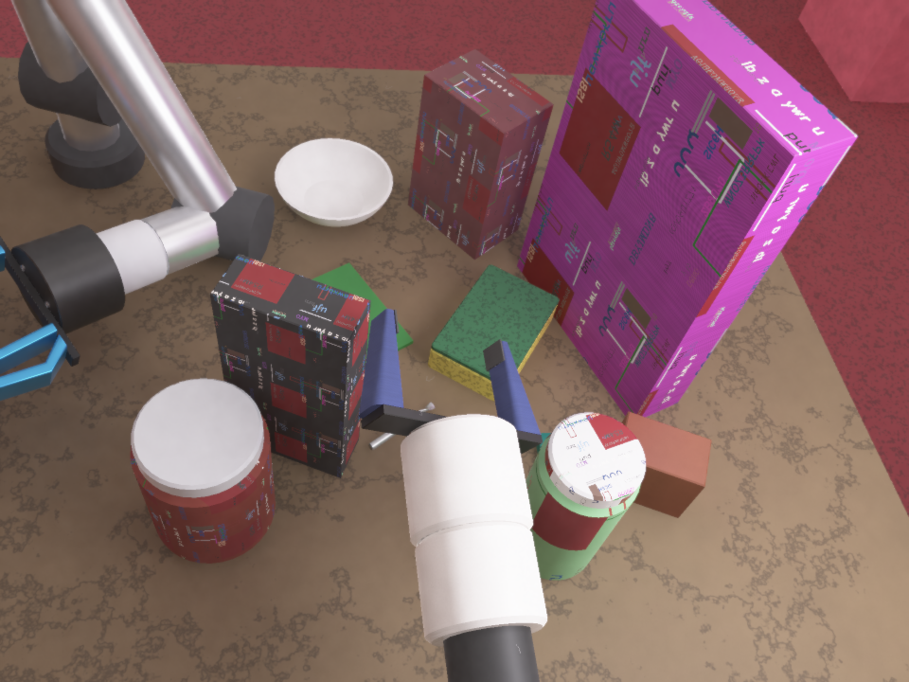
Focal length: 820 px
depth order the box located at (475, 151) vs the bowl located at (333, 181) - farther: bowl
depth to the jar located at (204, 469) (centimetres): 50.3
camera distance point (800, 23) minus point (696, 407) (centimetres): 217.4
camera depth of point (618, 319) (centimetres): 67.5
camera depth of point (1, 280) (centimetres): 70.9
